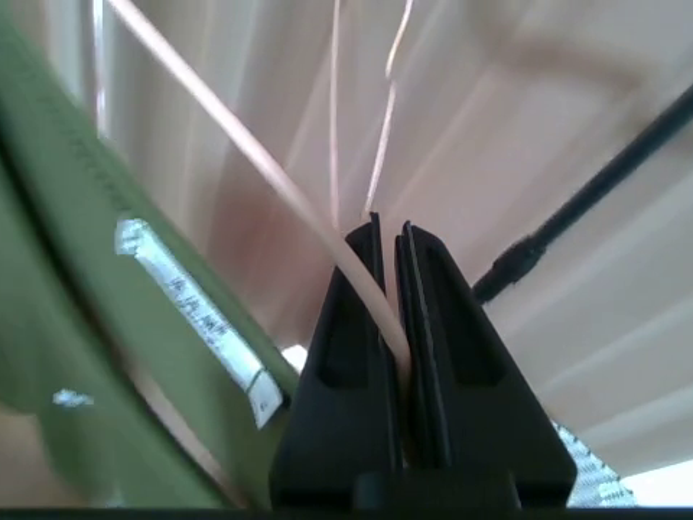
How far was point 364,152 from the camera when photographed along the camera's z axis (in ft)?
2.271

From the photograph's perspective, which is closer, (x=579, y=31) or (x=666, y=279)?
(x=579, y=31)

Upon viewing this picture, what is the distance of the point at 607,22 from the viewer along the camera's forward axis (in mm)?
487

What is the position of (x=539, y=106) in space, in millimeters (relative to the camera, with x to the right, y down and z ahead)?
(239, -190, 574)

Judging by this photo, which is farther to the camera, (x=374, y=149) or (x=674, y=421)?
(x=674, y=421)

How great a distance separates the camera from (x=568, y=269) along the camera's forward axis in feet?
2.615

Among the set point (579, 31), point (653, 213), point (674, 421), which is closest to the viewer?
point (579, 31)

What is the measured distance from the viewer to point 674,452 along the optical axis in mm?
968

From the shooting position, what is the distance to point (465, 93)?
58.6cm

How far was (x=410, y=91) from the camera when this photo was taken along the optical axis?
23.68 inches

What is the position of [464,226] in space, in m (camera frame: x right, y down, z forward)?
(0.191, -0.054, 0.754)

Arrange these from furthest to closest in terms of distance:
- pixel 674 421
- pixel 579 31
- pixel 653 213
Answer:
pixel 674 421
pixel 653 213
pixel 579 31

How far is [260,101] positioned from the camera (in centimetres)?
67.5

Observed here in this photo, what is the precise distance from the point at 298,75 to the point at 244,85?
0.085 meters

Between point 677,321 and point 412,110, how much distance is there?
576 mm

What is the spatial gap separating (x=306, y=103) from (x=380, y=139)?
11.5cm

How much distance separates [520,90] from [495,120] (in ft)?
0.162

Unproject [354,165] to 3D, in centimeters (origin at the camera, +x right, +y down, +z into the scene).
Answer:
(1.3, -14.3, 71.5)

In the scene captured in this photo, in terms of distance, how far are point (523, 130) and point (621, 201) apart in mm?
209

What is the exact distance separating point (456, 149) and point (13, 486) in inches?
36.72

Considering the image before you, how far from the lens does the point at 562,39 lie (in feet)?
1.676

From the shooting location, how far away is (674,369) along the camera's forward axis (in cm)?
82.8
